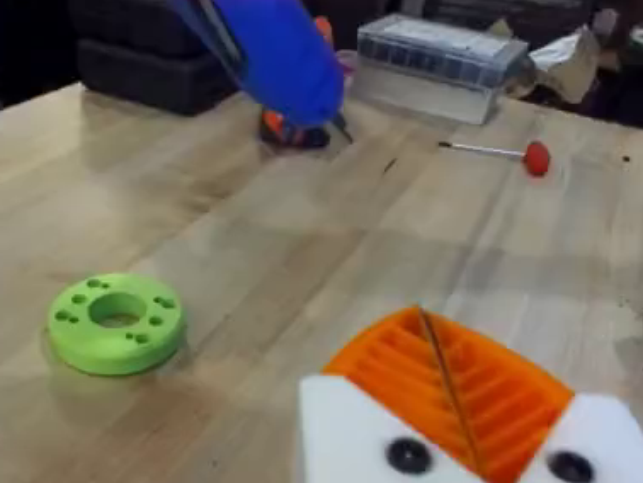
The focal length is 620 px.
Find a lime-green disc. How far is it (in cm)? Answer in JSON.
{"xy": [114, 315], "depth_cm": 43.5}
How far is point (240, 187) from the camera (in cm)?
61.0
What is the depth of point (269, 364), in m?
0.41
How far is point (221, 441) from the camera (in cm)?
35.9
